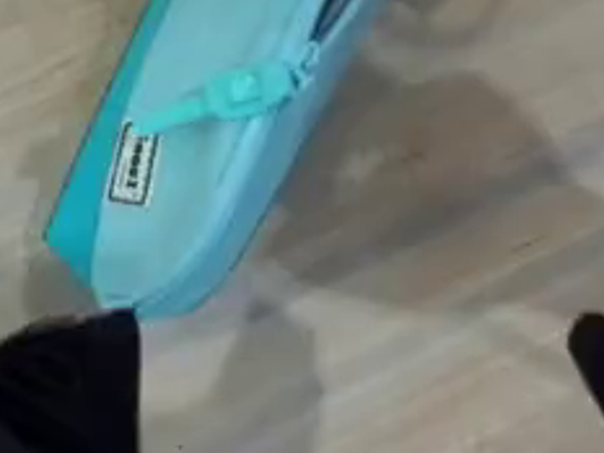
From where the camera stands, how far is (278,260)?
435mm

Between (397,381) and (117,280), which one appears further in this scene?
(397,381)

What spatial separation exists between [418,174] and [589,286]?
110mm

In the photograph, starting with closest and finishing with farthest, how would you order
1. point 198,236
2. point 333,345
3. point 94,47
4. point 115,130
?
1. point 198,236
2. point 115,130
3. point 94,47
4. point 333,345

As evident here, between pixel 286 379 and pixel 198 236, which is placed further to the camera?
pixel 286 379

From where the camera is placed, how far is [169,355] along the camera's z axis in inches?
16.07

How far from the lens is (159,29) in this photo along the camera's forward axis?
384 millimetres

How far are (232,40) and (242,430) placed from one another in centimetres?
17.4

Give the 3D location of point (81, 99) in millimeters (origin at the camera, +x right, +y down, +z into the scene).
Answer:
(-96, -55, 403)

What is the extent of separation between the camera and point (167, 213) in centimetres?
35.1

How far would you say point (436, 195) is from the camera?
0.474 meters

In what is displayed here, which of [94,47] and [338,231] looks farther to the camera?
[338,231]

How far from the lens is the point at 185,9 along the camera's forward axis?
0.375 meters

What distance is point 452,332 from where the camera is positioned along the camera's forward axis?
47.0cm

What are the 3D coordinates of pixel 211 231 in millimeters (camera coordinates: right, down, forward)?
(-33, 2, 340)

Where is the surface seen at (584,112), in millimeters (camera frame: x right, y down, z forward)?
(141, -58, 516)

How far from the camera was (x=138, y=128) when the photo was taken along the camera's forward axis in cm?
36.5

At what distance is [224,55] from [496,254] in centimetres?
19.7

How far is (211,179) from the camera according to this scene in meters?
0.342

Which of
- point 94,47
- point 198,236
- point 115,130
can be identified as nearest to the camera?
point 198,236

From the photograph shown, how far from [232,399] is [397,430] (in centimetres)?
8.4

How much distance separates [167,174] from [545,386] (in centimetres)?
23.9
